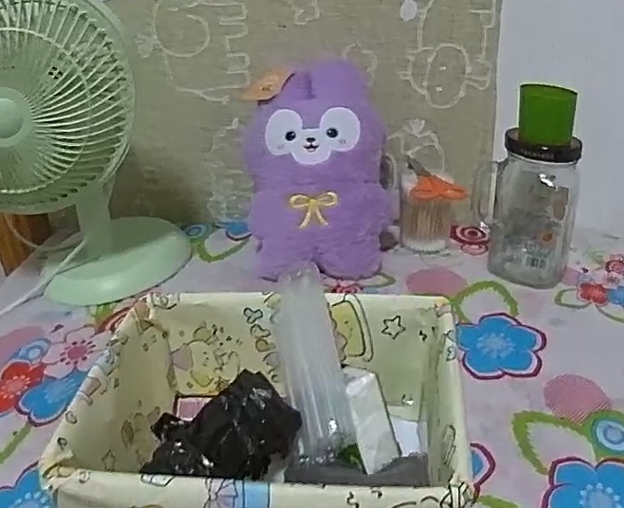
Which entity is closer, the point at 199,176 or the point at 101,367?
the point at 101,367

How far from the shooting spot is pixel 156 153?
0.68 meters

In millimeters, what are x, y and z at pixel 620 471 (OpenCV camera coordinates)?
(202, 134, 322)

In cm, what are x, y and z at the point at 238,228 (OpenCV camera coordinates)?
(-8.6, -3.0, 68.1)

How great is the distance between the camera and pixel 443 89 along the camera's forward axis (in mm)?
598

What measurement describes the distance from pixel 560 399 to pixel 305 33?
437 mm

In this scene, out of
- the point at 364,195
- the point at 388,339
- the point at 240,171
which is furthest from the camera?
the point at 240,171

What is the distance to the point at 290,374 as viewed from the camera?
29.7 cm

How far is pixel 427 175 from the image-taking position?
57.6 cm

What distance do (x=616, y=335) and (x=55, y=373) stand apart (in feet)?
1.60

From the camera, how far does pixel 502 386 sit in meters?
0.41

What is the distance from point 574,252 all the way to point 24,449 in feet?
1.84

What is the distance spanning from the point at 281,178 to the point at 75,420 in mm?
332

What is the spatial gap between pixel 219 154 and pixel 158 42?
0.15m

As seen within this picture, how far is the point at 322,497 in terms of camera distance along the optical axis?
21.4 cm

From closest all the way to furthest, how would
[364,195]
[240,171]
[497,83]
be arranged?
[364,195] → [497,83] → [240,171]

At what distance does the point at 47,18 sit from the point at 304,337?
32.8cm

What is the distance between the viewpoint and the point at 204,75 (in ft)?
2.06

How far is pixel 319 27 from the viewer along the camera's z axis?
58.7 cm

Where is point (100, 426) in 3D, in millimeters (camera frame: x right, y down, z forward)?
(-113, 87, 284)

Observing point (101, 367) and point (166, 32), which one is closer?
point (101, 367)

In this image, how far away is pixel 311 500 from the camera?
214 mm

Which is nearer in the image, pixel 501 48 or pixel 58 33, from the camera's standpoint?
pixel 58 33
